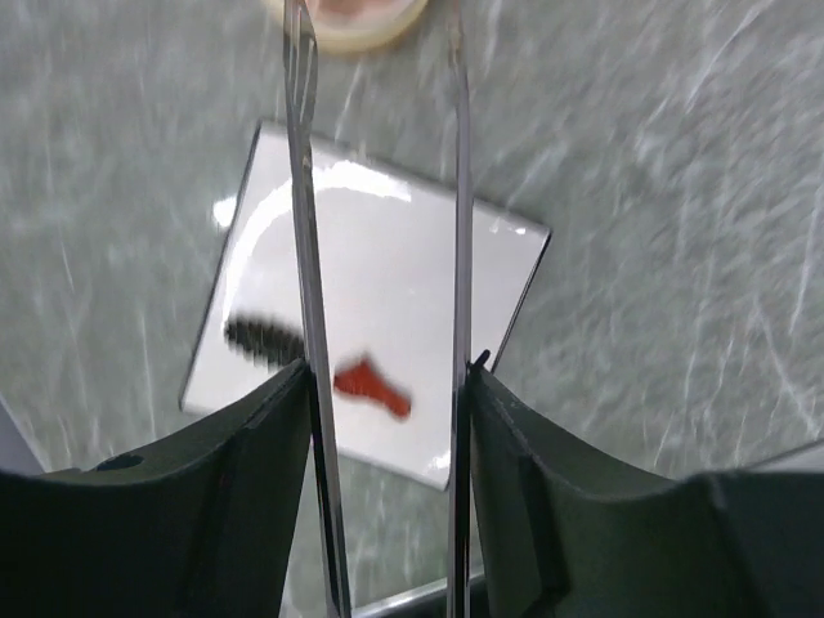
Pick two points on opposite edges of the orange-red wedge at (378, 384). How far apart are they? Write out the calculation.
Real span ≈ 5.9 cm
Edge pixels: (340, 368), (410, 398)
Span in pixels = √((410 − 340)² + (398 − 368)²) = 76 px
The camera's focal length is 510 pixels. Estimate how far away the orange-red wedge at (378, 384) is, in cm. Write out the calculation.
Depth = focal length × real span ÷ span in pixels = 510 × 5.9 ÷ 76 = 39.6 cm
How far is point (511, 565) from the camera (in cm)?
8.2
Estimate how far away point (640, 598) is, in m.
0.044
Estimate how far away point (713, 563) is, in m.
0.034
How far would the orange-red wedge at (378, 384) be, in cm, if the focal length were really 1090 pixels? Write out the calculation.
Depth = focal length × real span ÷ span in pixels = 1090 × 5.9 ÷ 76 = 84.6 cm
